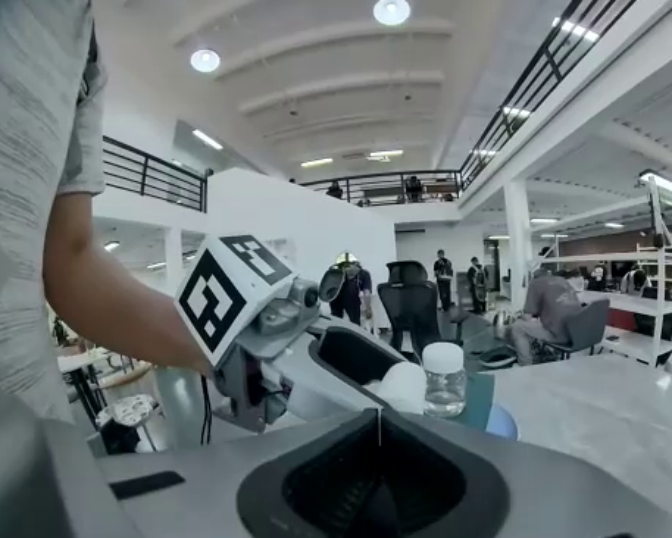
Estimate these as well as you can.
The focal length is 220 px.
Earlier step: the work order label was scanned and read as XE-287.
Q: Can you see whether the spot at (477,399) or pixel (334,225) is farther from the camera?
A: pixel (334,225)
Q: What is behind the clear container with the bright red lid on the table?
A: The lid is white, not red.
Q: What's the depth of the jar at (444,377) in this frame, in meters? A rough figure will do.
A: 0.3
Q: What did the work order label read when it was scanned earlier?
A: The work order label read XE-287.
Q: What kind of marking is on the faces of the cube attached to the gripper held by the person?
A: The cube's faces carry black-and-white square marker patterns.
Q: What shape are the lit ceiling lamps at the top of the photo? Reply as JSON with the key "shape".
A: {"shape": "round"}
